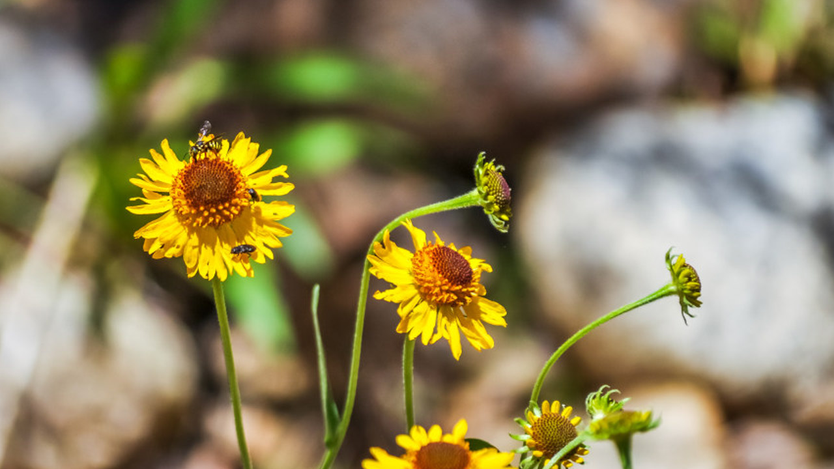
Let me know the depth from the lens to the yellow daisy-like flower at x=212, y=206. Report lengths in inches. Estimated at 14.1 inches.
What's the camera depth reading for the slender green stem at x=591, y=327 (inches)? Around 13.3 inches.
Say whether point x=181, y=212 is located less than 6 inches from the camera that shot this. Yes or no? No
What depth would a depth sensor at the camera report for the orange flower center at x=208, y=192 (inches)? Roughly 14.2 inches from the viewpoint.
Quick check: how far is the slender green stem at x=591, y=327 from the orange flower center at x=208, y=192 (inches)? Around 4.3 inches.
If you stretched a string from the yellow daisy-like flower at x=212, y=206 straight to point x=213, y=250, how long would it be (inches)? Approximately 0.5 inches.
